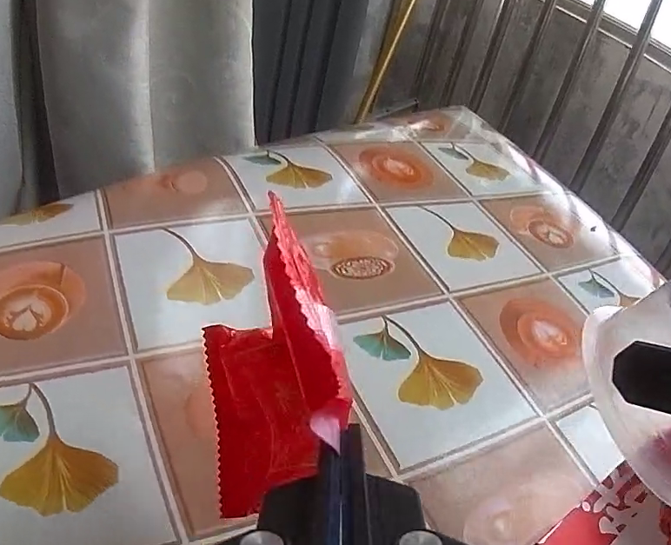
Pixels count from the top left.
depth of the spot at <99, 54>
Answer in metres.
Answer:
0.565 meters
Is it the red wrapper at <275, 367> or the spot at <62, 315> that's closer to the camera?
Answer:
the red wrapper
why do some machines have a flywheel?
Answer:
it stores spinning energy and helps keep the machine's speed steady.
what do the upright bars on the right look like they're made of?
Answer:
metal
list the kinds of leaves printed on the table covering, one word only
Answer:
ginkgo
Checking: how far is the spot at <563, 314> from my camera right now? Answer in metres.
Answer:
0.342 meters
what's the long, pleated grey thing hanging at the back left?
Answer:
a curtain
